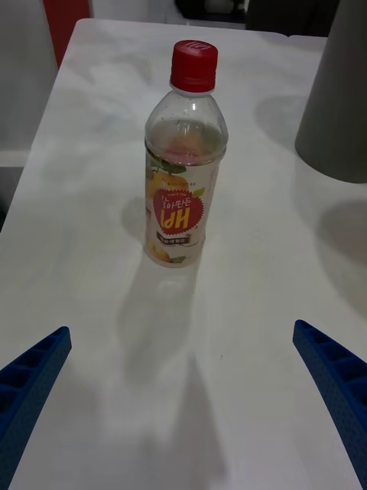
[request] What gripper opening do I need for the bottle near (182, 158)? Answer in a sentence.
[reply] The bottle near (182, 158) measures 62 mm across.
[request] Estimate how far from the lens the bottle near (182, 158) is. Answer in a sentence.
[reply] The bottle near (182, 158) lies at roughly 225 mm from the camera.
